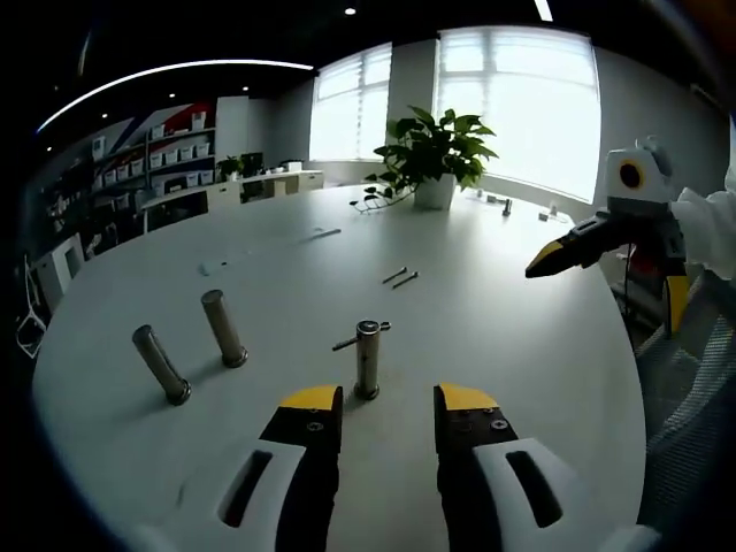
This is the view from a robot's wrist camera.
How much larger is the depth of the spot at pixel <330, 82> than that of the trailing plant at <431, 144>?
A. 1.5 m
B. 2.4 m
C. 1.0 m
B
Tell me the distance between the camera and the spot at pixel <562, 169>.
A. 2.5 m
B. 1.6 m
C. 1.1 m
B
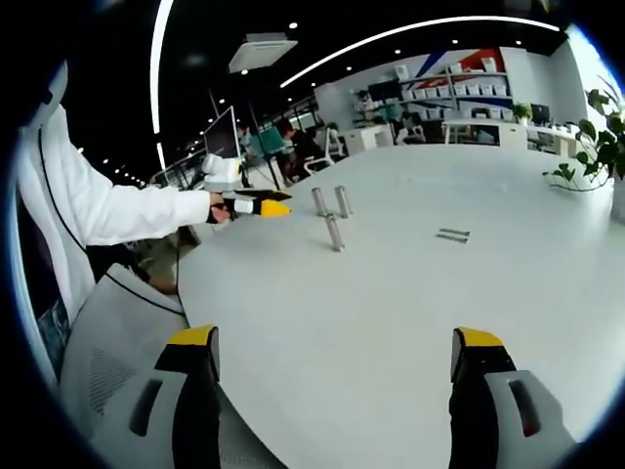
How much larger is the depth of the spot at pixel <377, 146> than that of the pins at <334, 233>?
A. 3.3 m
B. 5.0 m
A
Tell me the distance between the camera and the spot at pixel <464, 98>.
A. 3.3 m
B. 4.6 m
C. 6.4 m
A
